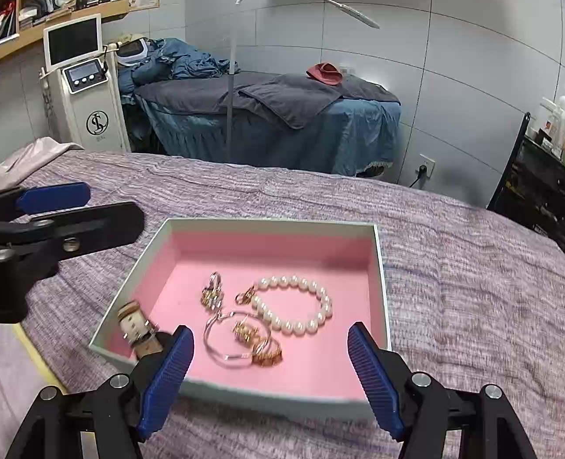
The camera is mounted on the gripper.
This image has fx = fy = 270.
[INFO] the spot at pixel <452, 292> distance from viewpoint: 8.3 inches
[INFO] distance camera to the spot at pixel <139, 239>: 12.0 inches
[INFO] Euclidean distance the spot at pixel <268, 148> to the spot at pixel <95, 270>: 26.7 inches
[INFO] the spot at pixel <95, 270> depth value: 10.2 inches
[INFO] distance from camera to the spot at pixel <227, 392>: 4.9 inches
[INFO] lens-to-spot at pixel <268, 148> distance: 33.0 inches
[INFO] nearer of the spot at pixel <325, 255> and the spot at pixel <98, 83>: the spot at pixel <325, 255>
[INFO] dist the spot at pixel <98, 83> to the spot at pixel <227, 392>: 60.6 inches
